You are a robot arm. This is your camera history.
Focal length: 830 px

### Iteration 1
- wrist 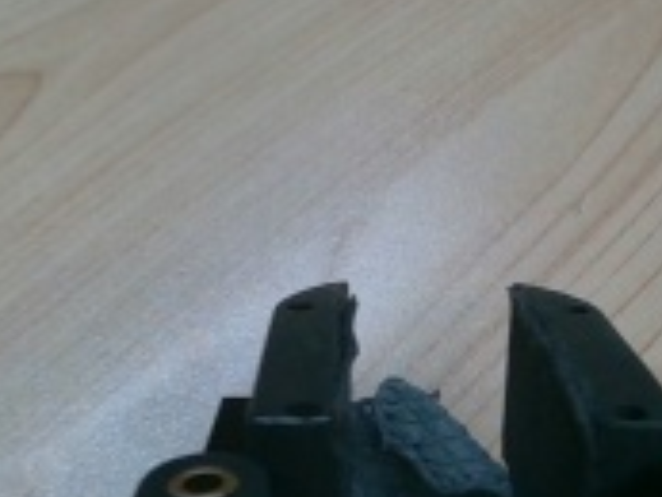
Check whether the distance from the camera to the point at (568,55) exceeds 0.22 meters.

no

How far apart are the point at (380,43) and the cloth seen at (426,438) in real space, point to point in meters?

0.091 meters


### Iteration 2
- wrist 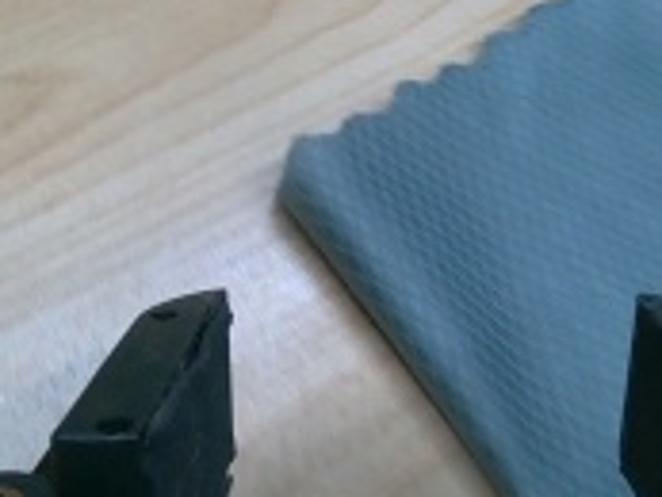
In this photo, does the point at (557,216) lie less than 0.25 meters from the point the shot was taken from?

yes

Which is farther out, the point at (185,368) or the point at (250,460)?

the point at (250,460)

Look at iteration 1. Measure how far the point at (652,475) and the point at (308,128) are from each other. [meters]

0.101 meters


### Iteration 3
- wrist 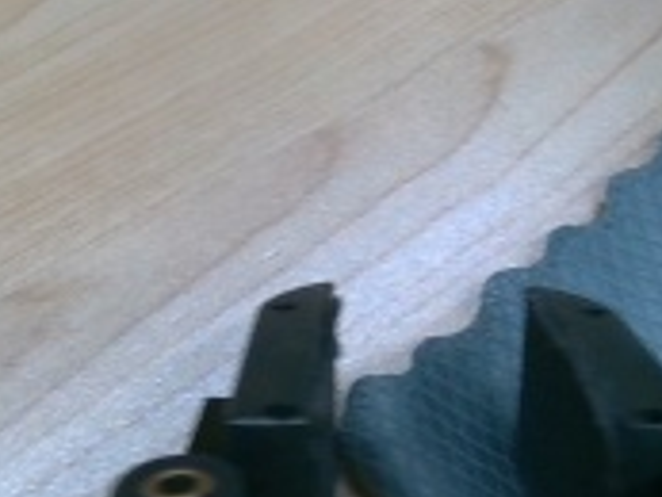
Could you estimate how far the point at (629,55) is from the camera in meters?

0.144 meters

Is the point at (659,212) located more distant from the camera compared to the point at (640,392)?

yes

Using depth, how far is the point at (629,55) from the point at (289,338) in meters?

0.091 meters

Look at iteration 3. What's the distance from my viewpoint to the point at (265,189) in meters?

0.129 meters

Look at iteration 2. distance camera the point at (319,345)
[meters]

0.132 meters

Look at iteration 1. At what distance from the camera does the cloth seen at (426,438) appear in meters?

0.106 meters

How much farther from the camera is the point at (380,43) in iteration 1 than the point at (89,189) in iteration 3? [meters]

0.042 meters

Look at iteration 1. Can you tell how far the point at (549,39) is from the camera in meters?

0.175 meters

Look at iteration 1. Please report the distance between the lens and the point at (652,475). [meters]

0.070 meters

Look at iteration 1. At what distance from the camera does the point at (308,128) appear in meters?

0.156 meters

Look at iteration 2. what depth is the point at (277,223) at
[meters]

0.142 meters

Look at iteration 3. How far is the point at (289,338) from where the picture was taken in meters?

0.085 meters

